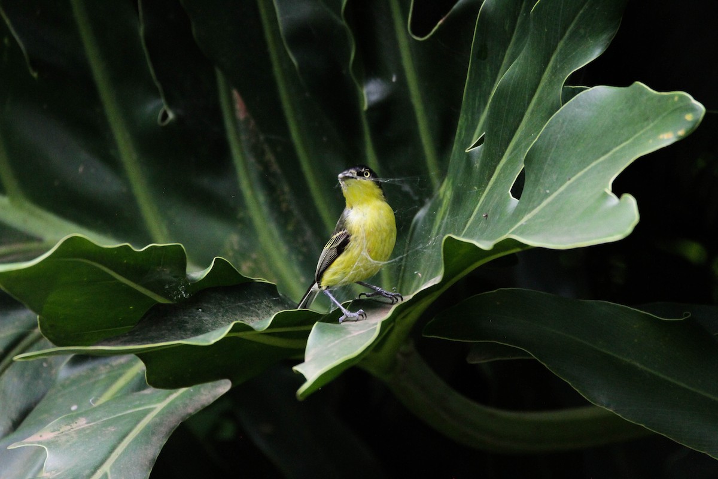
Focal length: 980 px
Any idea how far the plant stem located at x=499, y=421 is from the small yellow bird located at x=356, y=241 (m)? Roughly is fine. 0.12 m
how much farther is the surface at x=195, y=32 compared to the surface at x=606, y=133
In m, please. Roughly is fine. 0.18 m
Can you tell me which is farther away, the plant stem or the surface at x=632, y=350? The plant stem
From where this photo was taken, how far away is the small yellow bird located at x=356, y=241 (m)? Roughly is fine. 0.49 m
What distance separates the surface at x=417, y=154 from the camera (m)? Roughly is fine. 0.52 m
